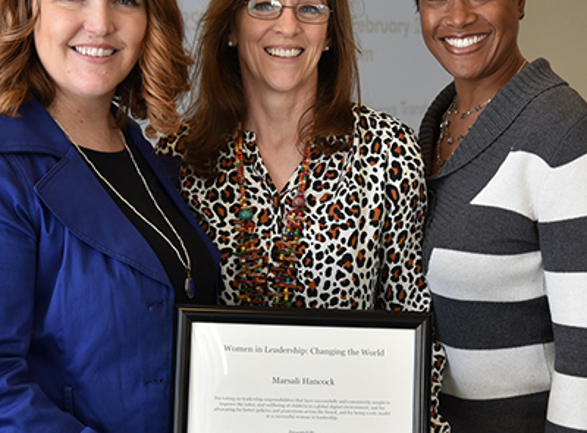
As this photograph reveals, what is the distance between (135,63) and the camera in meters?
1.58

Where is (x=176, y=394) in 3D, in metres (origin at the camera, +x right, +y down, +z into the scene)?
(-0.16, 0.25, 1.38)

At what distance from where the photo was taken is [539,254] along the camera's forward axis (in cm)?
158

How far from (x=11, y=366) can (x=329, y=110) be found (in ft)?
2.27

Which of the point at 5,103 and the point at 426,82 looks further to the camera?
the point at 426,82

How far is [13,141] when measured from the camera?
1.35 metres

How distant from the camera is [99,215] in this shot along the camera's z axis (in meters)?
1.38

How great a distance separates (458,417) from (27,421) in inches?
28.5

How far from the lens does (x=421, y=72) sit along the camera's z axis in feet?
15.2

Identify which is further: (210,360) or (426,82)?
(426,82)

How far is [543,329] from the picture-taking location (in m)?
1.62

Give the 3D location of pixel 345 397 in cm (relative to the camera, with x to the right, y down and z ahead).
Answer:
(8, 27, 144)

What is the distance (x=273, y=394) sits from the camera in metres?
1.42

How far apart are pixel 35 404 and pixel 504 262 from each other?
0.75 meters

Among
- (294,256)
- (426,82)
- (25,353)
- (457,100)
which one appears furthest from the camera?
(426,82)

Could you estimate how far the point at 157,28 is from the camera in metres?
1.52

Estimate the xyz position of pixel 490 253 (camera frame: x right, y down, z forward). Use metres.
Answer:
(0.32, 0.06, 1.58)

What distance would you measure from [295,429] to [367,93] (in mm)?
3182

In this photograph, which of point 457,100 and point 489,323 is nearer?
point 489,323

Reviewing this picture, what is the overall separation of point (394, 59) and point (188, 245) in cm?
319

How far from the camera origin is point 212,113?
5.60 ft

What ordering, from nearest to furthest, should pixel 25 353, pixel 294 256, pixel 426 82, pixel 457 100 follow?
1. pixel 25 353
2. pixel 294 256
3. pixel 457 100
4. pixel 426 82

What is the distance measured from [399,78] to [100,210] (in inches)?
131
